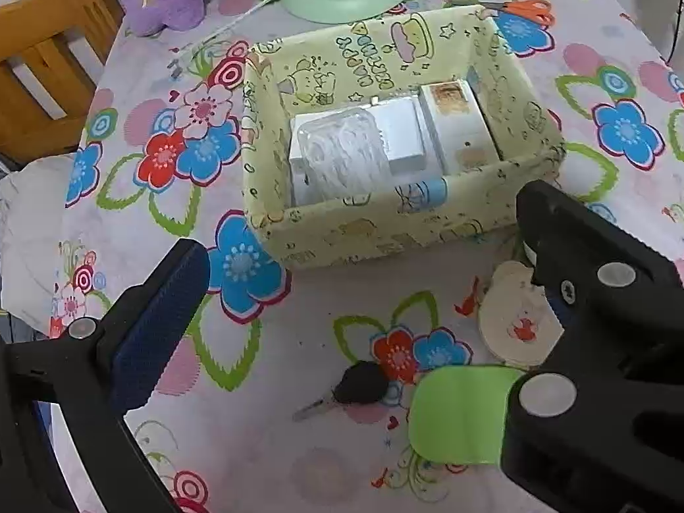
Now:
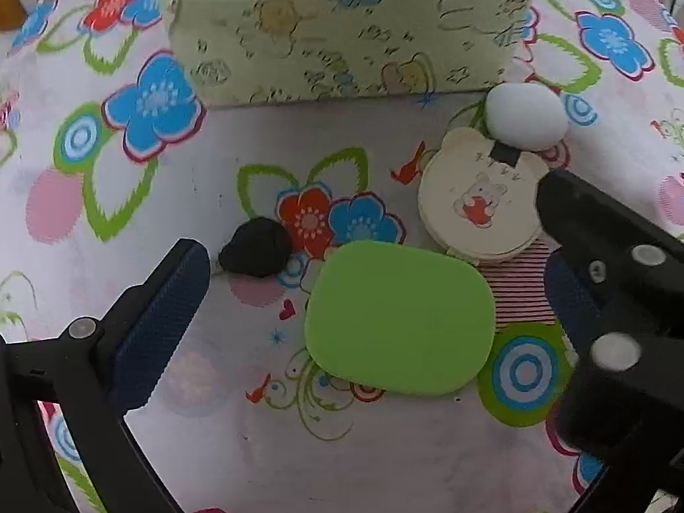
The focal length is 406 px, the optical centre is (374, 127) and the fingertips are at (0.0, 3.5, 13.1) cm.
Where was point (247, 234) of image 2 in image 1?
[353, 377]
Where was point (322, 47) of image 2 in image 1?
[393, 233]
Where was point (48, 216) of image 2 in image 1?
[169, 373]
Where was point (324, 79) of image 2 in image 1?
[393, 245]
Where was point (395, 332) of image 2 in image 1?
[473, 426]
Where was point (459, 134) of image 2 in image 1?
[505, 268]
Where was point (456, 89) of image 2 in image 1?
[498, 227]
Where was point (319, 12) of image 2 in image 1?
[391, 220]
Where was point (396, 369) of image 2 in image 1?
[476, 451]
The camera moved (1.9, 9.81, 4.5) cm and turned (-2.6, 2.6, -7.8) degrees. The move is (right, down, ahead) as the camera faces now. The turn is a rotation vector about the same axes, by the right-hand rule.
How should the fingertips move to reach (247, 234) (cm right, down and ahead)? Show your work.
In image 1: (353, 377)
Lens distortion: too large to triangulate
Estimated depth ≈ 19.8 cm
Right of the camera ≈ -6.6 cm
Down from the camera ≈ 5.6 cm
From the fingertips = (right, down, depth) − fingertips = (-6.6, 5.6, 19.8) − (0.0, 3.5, 13.1) = (-6.6, 2.1, 6.7) cm
Between the fingers? no
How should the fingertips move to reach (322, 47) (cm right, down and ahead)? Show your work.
In image 1: (393, 233)
Lens distortion: small
Corrected for the turn = (393, 233) rotated by (2.6, -2.6, 7.8) degrees = (361, 214)
Shift in y = 214 − 47 = 167 px
Pixels from centre = 214 − 127 = 87 px
Depth = (focal length × move down − pixels from centre × move ahead) ÷ shift = (406 × 9.81 − 87 × 4.5) ÷ 167 = (3982.86 − 391.5) ÷ 167 = 3591.36 ÷ 167 = 21.5 cm
Right of the camera = (x − centre x) × depth ÷ focal length = (322 − 374) × 21.5 ÷ 406 = -2.8 cm
Down from the camera = (y − centre y) × depth ÷ focal length = (47 − 127) × 21.5 ÷ 406 = -4.2 cm
From the fingertips = (right, down, depth) − fingertips = (-2.8, -4.2, 21.5) − (0.0, 3.5, 13.1) = (-2.8, -7.7, 8.4) cm
Between the fingers? no
